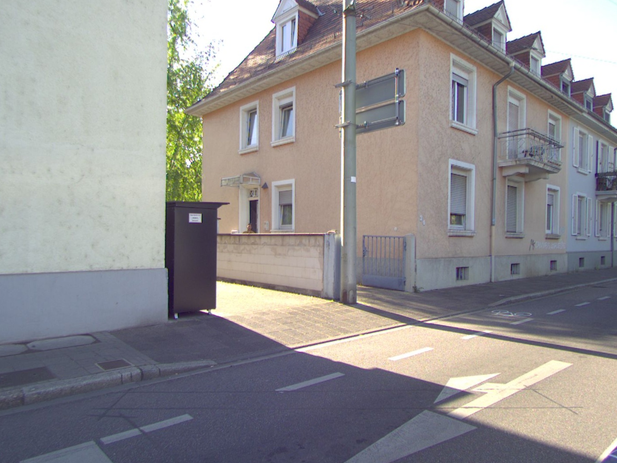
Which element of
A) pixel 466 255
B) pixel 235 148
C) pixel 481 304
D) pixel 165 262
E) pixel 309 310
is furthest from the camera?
pixel 235 148

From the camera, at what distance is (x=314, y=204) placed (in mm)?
15272

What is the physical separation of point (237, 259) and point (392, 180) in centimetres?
509

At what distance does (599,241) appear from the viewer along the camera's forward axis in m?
24.8

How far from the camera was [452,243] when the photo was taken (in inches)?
541

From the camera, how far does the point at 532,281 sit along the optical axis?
15.6m

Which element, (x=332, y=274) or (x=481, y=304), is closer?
(x=332, y=274)

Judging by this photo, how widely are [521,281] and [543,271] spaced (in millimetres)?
4341

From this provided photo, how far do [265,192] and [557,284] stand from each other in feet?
34.9

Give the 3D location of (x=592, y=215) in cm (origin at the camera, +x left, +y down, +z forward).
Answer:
(-1455, -76, 2369)

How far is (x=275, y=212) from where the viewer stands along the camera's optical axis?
665 inches

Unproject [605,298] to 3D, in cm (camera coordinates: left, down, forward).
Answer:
(-798, 175, 1239)

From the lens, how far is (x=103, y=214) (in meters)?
6.34

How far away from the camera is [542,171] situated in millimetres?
17434

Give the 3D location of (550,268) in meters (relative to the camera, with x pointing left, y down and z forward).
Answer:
(-10.24, 1.52, 19.39)

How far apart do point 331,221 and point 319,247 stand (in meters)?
4.50

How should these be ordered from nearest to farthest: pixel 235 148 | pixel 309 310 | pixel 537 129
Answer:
pixel 309 310 < pixel 537 129 < pixel 235 148

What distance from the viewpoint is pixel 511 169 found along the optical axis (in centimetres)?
1622

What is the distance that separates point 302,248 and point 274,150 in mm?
7088

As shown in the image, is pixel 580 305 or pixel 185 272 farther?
pixel 580 305

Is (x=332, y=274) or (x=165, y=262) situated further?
(x=332, y=274)

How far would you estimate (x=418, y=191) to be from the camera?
40.8 feet

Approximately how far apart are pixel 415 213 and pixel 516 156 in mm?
5571
